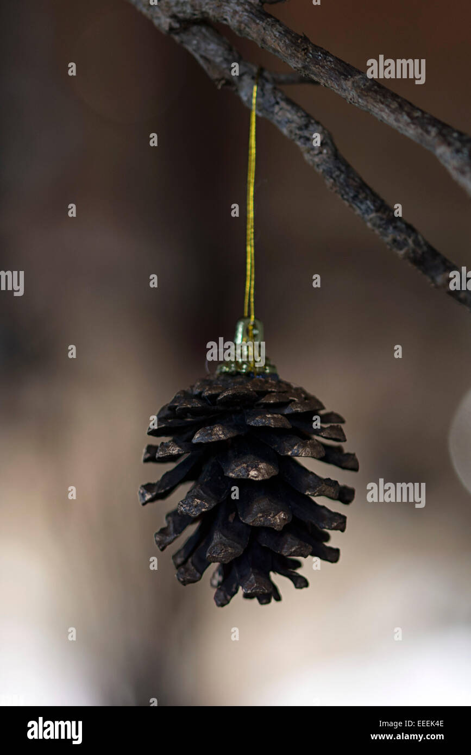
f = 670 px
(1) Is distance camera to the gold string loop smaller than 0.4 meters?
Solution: Yes
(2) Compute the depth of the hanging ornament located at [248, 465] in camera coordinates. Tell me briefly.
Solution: The camera is separated from the hanging ornament located at [248, 465] by 0.141 meters.
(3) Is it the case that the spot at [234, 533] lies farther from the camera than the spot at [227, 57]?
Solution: No
